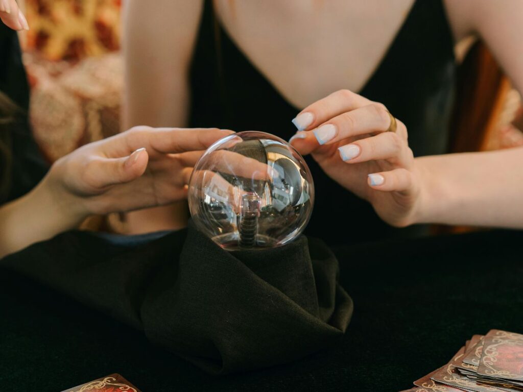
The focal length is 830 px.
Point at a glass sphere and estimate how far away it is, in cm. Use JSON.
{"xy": [251, 192], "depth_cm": 67.6}
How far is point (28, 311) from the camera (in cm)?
78.5
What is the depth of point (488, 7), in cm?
101.0
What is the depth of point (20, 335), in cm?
74.0
